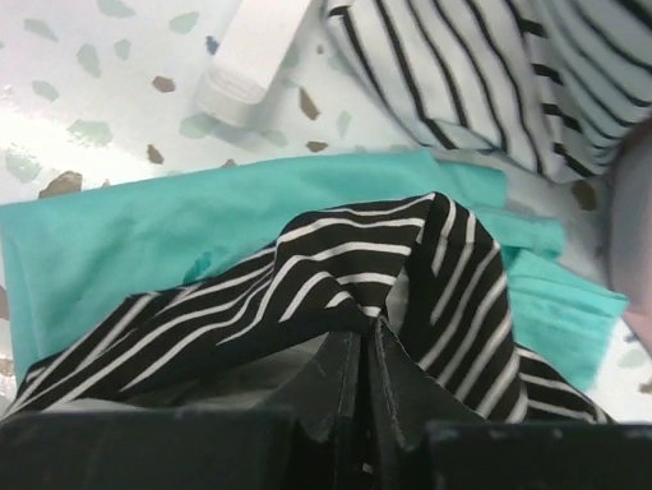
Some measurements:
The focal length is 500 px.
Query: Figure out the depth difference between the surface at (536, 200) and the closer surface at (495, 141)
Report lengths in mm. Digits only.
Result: 38
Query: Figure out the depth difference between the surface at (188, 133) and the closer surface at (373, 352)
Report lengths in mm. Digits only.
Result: 145
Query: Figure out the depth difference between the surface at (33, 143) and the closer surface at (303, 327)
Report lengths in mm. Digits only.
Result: 100
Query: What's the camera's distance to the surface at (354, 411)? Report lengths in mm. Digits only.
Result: 82
